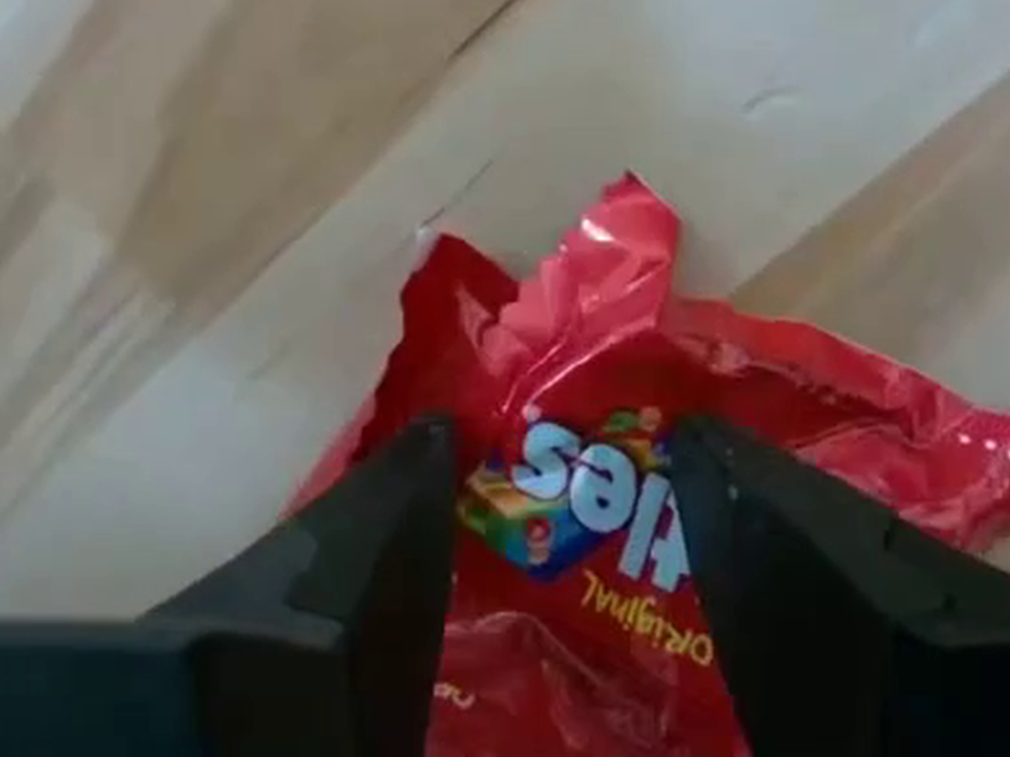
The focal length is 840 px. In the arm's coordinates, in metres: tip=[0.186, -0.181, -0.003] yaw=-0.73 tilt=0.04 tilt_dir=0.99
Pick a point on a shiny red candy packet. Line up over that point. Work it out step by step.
Shiny red candy packet: at (564, 357)
Going straight down, the gripper lands at: (570, 445)
Gap right in the image ≈ -0.001 m
Gap up in the image ≈ 0.015 m
Image right, in the arm's axes = (cos(yaw), sin(yaw)) = (cos(-0.73), sin(-0.73)) = (0.745, -0.667)
Image up, in the arm's axes = (-sin(yaw), cos(yaw)) = (0.667, 0.745)
Move = gap right × image right + gap up × image up = -0.001 × (0.745, -0.667) + 0.015 × (0.667, 0.745) = (0.009, 0.012) m
New position = tip + move = (0.186, -0.181) + (0.009, 0.012) = (0.195, -0.169) m
Length of the move = √(0.009² + 0.012²) = 0.015 m
Already lined up (within 0.02 m)? 0.015 < 0.02, so yes
